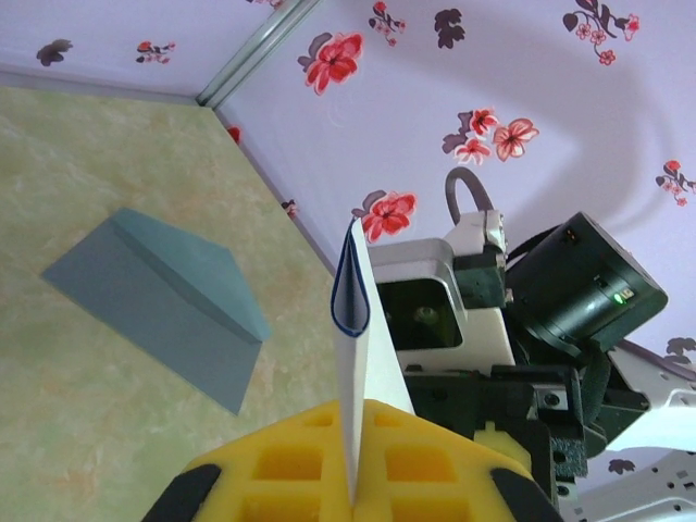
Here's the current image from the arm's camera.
What depth does the camera see the letter seen at x=353, y=348 at?
Roughly 0.065 metres.

Tell me the depth offset from the spot at pixel x=491, y=434 to the spot at pixel x=400, y=228.
0.611 metres more distance.

the envelope seen at x=163, y=294 or the tabletop seen at x=98, y=436 nearer to camera
The nearer one is the tabletop.

Of the spot at pixel x=443, y=370 and the spot at pixel x=397, y=298, which lies nearer to the camera?
The spot at pixel x=397, y=298 is closer.

I need to know which is nearer the camera, the spot at pixel x=552, y=372 or the spot at pixel x=579, y=97.
Pretty sure it's the spot at pixel x=552, y=372.

